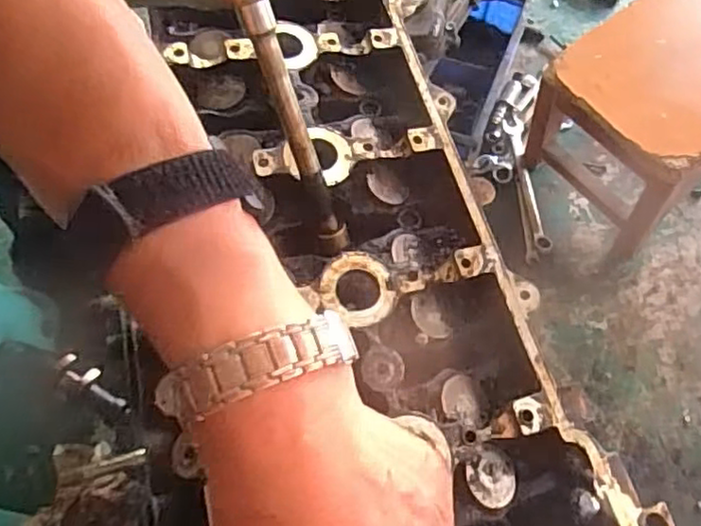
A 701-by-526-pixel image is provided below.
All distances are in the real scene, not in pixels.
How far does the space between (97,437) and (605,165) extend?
0.770 meters

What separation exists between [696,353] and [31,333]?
830 mm

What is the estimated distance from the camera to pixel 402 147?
0.411 m

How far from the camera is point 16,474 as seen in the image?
0.823 metres

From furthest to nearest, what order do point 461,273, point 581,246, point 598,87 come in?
point 581,246, point 598,87, point 461,273

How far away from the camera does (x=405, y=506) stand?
0.258 meters

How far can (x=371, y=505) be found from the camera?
0.809ft

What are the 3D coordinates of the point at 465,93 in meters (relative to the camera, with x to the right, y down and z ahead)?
(0.184, -0.269, 0.984)

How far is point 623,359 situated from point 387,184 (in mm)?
585

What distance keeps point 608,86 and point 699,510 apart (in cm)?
52.5

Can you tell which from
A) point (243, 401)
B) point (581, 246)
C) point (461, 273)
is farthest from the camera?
point (581, 246)

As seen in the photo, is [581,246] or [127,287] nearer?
[127,287]

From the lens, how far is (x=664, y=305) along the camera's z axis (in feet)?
2.850

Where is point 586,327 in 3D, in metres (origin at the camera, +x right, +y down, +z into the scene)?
(0.321, 0.086, 0.865)

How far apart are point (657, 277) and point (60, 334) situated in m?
0.776

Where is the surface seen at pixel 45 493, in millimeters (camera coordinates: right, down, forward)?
(-312, 233, 815)

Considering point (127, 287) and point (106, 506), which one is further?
point (106, 506)

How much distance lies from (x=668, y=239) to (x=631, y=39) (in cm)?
30.6

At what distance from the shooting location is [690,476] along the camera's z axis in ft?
2.617

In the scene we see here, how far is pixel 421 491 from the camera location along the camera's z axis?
266 millimetres

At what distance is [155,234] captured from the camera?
23.5 centimetres

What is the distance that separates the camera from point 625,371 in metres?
0.844

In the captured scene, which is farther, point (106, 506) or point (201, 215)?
point (106, 506)
